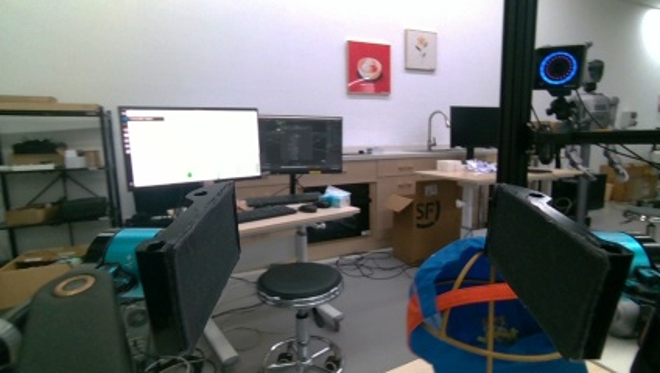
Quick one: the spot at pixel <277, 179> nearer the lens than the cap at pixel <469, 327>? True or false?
False
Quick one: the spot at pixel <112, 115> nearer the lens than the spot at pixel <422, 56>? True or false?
True
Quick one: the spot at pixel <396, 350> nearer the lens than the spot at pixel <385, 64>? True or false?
True
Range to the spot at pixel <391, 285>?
2.26 m
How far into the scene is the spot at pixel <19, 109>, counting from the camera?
2.12 m
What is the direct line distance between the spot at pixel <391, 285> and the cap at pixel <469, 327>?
2.03 m
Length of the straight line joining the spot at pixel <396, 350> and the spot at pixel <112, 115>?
2.55 m
